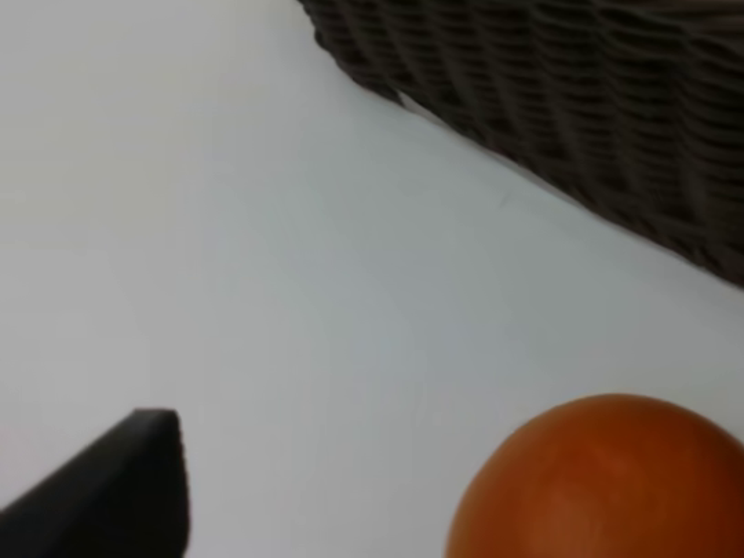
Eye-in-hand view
how far is the orange-red fruit at (608, 482) away from the gripper tips
0.031 metres
